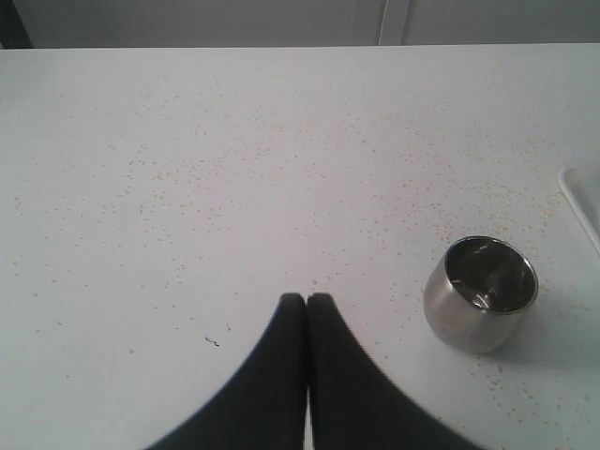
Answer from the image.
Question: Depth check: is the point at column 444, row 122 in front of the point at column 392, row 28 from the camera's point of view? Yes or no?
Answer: Yes

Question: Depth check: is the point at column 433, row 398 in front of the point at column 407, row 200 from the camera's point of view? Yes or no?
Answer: Yes

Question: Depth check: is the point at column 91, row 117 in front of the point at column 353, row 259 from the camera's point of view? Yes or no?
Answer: No

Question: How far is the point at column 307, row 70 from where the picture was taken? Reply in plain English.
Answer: 63 centimetres or so.

